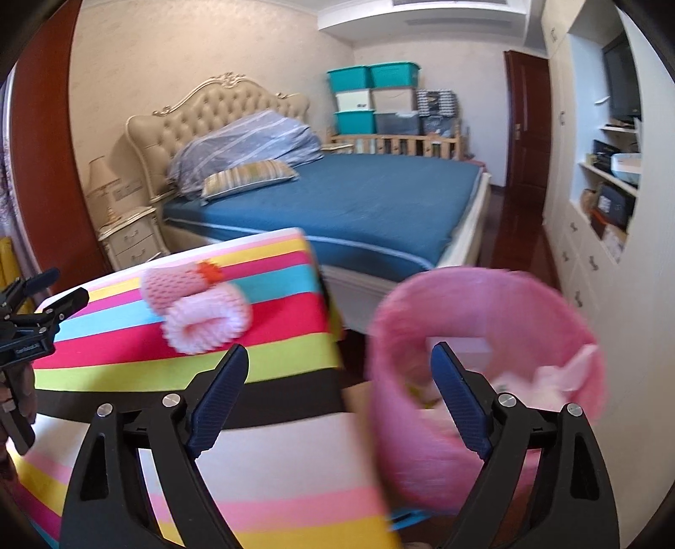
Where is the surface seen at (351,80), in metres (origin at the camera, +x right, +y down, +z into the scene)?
(0.156, -2.550, 2.637)

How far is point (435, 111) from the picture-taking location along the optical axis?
93.65 inches

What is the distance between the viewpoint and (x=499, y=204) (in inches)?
107.29

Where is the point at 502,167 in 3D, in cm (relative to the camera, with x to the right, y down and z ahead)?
(232.2, -158.1, 293.2)

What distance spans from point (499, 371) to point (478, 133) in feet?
12.501

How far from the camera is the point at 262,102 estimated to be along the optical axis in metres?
2.098

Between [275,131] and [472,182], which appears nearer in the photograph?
[472,182]

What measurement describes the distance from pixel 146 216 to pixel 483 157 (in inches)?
156.71

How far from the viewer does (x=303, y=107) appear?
251.1 cm

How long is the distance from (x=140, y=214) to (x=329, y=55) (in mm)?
3291

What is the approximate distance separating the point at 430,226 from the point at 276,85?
2.647 m

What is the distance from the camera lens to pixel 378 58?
2.936m

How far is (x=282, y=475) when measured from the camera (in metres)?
0.135

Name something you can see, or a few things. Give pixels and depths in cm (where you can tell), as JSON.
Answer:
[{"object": "striped tablecloth", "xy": [281, 360], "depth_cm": 22.3}, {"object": "pink-and-white foam fruit net", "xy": [198, 308]}, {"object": "door", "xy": [527, 118], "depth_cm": 217.0}, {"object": "nightstand", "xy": [131, 241], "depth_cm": 130.5}, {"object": "dark wooden floor", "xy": [515, 237], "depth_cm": 198.3}, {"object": "bed", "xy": [359, 199], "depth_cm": 99.3}]

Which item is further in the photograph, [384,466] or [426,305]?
[426,305]

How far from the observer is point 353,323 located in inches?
38.48

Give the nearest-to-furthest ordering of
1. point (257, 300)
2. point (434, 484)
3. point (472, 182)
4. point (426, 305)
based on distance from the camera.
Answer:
point (434, 484)
point (426, 305)
point (257, 300)
point (472, 182)

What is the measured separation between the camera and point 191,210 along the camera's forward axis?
52.03 inches
